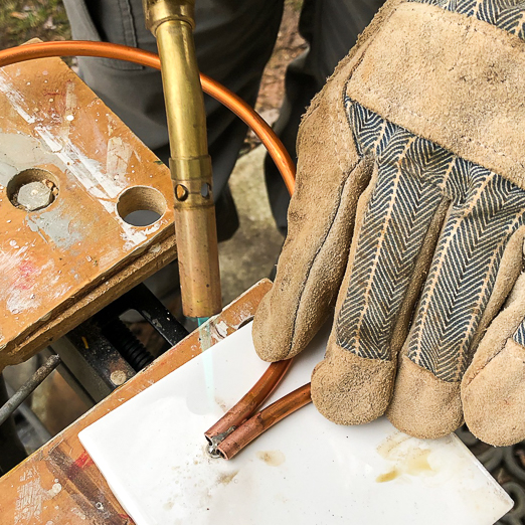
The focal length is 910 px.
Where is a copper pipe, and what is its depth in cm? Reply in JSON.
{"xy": [263, 421], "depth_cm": 29.9}
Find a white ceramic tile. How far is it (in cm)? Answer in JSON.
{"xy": [286, 515], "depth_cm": 29.1}
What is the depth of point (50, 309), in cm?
33.0
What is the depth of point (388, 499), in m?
0.297
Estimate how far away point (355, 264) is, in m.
0.286
